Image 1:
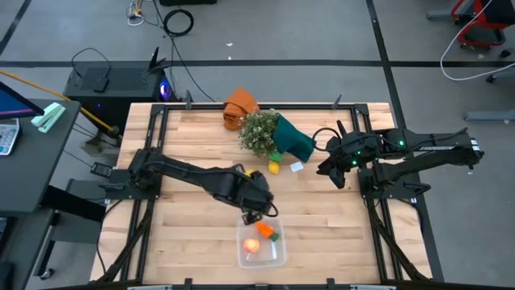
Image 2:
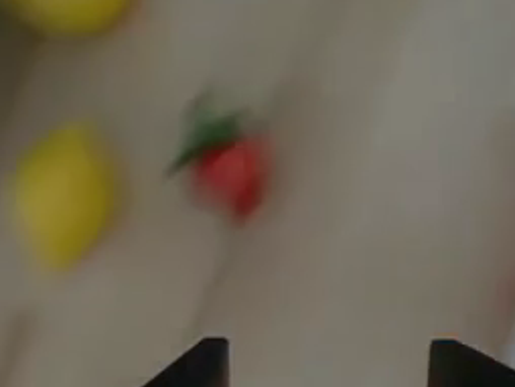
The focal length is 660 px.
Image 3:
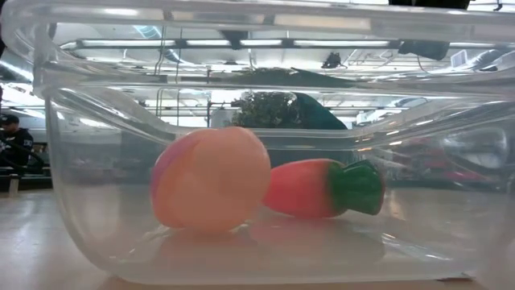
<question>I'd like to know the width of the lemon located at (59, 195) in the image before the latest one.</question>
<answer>Around 4.8 centimetres</answer>
